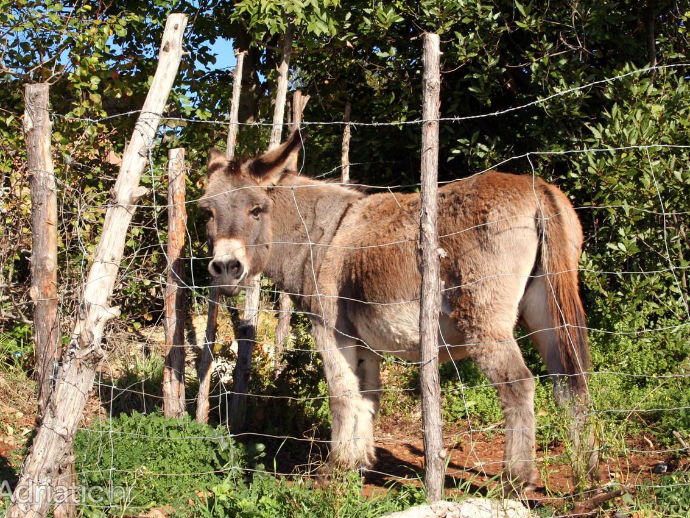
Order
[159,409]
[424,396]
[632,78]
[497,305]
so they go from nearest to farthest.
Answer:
[424,396] → [497,305] → [159,409] → [632,78]

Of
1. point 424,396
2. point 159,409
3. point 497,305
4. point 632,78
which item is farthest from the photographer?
point 632,78

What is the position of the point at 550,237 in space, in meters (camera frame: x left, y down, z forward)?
(-1.28, -0.13, 4.00)

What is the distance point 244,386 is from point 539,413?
251 centimetres

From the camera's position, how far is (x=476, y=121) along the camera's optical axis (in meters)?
6.93

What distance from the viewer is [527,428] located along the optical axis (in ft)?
12.8

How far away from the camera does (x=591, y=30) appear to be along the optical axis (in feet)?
19.6

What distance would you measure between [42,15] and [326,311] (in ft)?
11.7

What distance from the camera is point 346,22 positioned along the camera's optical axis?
654 cm

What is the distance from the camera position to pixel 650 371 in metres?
5.83

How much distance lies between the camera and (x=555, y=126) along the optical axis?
20.4ft

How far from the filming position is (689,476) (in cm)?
372

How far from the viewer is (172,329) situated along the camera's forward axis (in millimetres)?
4951

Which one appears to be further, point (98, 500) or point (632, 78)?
point (632, 78)

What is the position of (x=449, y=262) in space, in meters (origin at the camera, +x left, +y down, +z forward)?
(-0.67, 0.02, 4.17)

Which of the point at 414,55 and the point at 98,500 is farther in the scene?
the point at 414,55

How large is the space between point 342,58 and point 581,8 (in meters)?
2.63

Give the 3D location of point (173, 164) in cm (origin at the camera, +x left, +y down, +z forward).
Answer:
(132, -72, 493)

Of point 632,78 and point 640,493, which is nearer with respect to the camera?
point 640,493

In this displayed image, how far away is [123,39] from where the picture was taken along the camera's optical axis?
6520 millimetres

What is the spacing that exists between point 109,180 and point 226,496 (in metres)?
3.70

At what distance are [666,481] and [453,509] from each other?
1444mm

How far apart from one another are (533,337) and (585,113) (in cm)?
292
